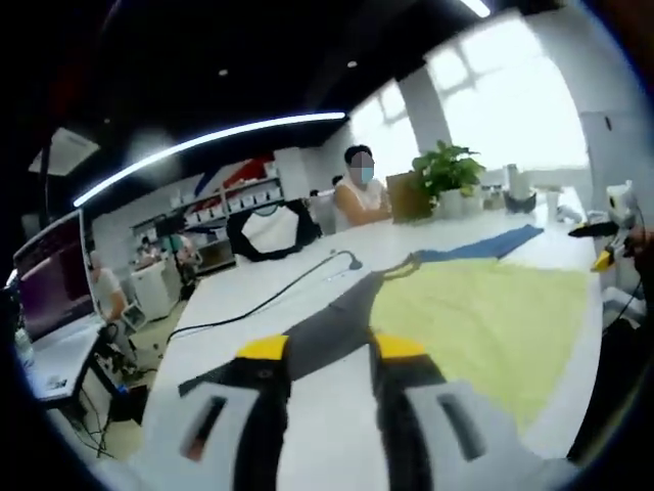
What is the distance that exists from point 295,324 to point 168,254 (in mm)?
3950

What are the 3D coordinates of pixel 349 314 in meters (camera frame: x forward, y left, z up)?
(0.361, -0.030, -0.127)

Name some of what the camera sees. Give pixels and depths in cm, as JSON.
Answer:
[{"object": "grey sleeve", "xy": [331, 326], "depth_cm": 33.5}]

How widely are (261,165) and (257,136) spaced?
75.1cm

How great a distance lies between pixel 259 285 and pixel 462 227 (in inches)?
29.35

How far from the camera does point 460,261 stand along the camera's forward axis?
435mm

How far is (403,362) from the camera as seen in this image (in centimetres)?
8.1

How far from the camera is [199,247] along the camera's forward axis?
4.260 meters

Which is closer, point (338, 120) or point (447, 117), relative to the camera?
point (447, 117)

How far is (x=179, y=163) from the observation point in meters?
3.931

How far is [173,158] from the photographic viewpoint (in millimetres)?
3551

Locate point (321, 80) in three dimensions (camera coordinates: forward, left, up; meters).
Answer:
(2.568, 0.177, 2.466)

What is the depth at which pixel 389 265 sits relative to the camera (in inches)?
21.43

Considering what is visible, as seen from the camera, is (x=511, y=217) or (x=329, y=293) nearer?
(x=329, y=293)

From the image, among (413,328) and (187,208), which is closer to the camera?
(413,328)

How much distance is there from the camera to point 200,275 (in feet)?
13.627

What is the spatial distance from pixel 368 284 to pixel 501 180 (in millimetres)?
2241

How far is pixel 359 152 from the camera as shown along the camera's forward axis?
4.625ft
